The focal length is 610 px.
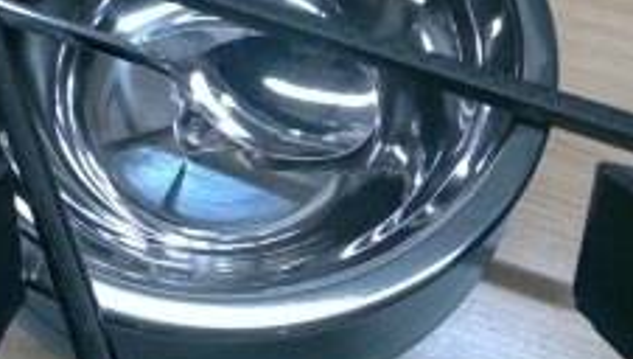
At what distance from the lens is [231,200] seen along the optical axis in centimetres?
15.2

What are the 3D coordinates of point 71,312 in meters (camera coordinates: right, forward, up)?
(-0.035, 0.084, -0.019)

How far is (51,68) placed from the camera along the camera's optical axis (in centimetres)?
14.6

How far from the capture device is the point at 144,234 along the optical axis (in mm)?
144

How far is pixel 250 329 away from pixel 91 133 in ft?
0.255

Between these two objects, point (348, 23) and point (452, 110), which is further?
point (348, 23)

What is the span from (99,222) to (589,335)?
0.123 metres

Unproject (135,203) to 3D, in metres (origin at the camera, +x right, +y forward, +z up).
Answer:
(-0.045, 0.148, -0.006)

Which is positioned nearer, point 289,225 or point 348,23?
point 289,225

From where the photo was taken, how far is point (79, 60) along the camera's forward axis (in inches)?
5.95

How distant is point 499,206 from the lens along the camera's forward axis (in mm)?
114

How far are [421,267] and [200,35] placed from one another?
0.308 feet

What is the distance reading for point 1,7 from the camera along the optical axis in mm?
126

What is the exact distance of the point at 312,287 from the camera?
0.104 metres

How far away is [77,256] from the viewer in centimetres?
9.4

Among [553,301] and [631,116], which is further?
[553,301]

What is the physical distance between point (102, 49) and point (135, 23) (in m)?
0.022

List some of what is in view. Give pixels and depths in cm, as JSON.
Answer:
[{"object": "metal spoon", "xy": [267, 96], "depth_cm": 15.3}, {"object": "steel bowl", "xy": [239, 293], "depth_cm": 10.3}]
